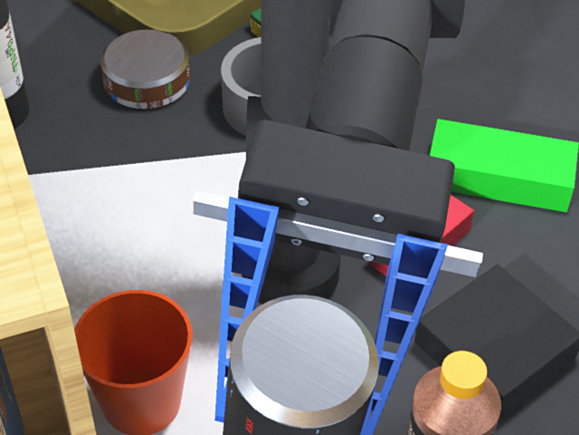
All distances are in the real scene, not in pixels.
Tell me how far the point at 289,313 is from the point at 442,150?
0.66 metres

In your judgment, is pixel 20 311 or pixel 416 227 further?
pixel 20 311

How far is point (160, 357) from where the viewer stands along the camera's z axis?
917mm

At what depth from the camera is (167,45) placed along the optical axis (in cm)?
114.4

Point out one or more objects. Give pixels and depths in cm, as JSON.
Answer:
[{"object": "block", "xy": [507, 164], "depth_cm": 104.8}, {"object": "can", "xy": [146, 69], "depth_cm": 112.1}]

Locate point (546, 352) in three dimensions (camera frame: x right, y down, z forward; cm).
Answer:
(20.0, 10.5, 91.5)

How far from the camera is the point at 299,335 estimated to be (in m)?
0.42

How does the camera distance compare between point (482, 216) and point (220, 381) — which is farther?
point (482, 216)

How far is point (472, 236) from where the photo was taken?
1.03 m

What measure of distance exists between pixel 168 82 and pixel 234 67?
65mm

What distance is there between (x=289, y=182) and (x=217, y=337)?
46.0 centimetres

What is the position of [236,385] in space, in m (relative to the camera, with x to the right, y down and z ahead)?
(-0.018, 0.058, 0.409)

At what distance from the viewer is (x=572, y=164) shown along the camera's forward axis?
104.9cm

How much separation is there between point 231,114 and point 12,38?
0.21 meters

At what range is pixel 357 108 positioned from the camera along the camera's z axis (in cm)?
53.8

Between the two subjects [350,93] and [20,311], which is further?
[20,311]

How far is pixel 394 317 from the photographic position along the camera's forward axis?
0.49 metres

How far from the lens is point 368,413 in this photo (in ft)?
1.55
